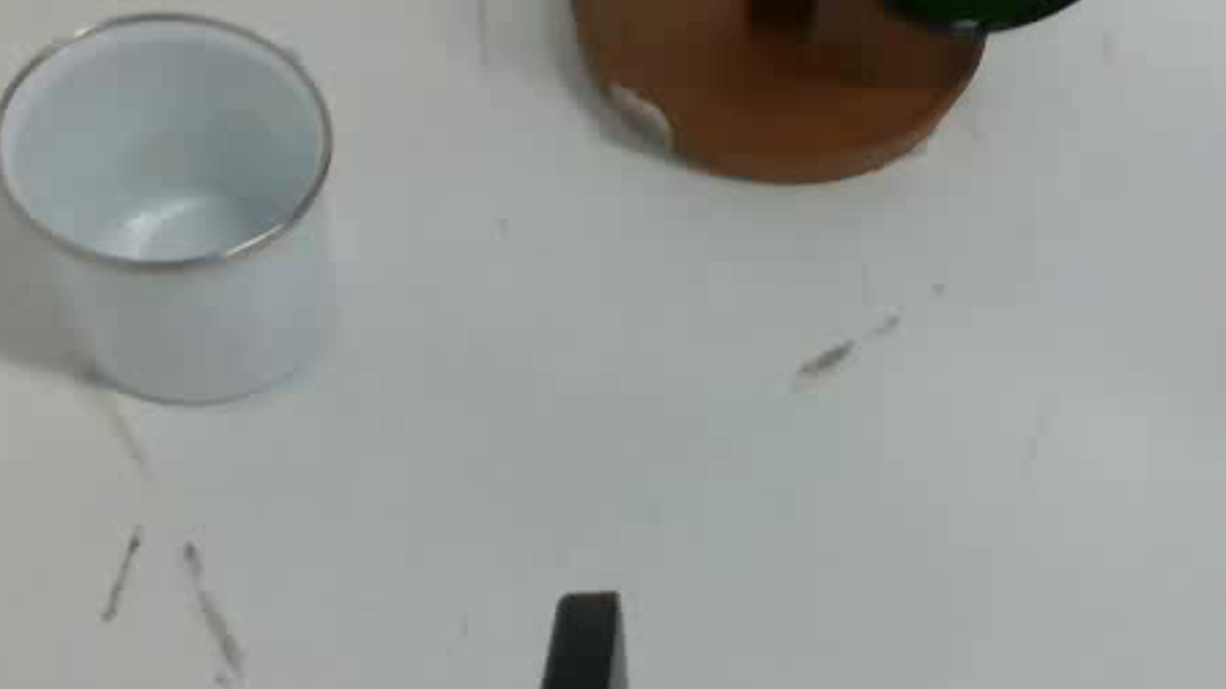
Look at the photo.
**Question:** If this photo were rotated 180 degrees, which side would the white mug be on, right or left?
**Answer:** Right.

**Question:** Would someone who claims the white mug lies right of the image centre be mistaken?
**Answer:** Yes.

